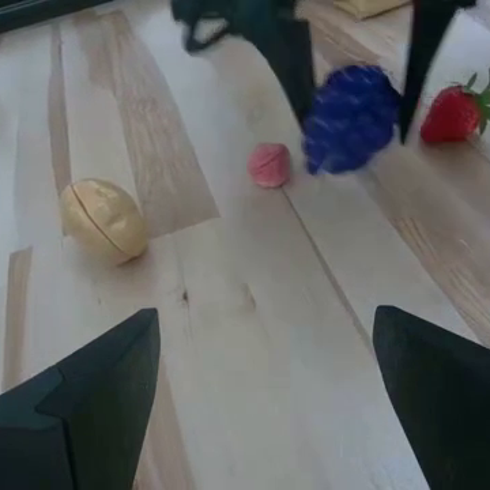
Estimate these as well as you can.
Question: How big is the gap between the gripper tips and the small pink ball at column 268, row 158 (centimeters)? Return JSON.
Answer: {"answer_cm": 17.8}

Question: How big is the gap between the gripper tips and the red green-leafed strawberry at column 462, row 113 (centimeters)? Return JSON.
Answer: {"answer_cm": 22.9}

